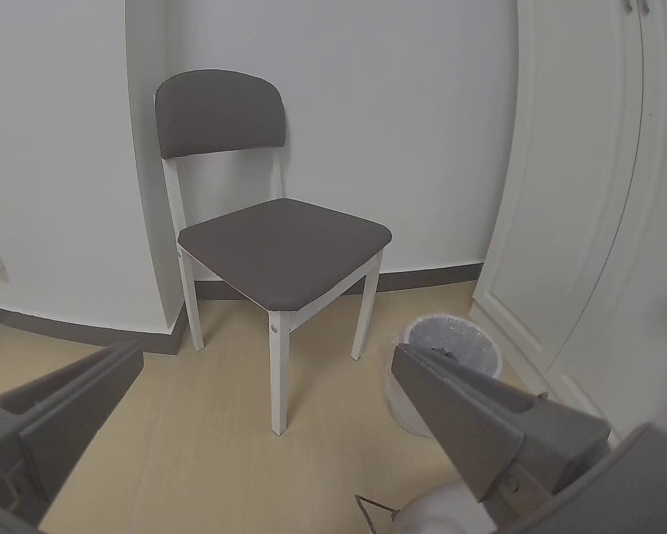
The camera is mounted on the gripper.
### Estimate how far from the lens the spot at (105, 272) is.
23.1 inches

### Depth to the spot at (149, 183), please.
21.8 inches

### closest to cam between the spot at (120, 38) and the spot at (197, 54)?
the spot at (120, 38)

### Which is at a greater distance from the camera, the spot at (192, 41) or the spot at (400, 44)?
the spot at (400, 44)

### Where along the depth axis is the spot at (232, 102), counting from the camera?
22.2 inches

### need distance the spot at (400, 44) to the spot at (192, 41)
25.7 inches

